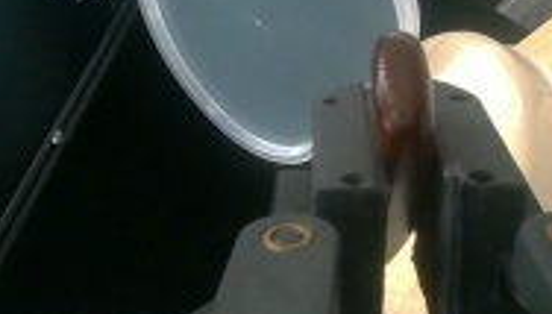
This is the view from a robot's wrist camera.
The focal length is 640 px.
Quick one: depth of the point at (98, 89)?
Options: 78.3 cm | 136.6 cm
136.6 cm
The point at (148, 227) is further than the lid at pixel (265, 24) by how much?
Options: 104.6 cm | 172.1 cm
104.6 cm
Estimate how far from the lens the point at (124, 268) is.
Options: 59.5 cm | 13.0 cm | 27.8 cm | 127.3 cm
127.3 cm
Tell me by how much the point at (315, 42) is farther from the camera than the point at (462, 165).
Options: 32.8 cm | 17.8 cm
17.8 cm
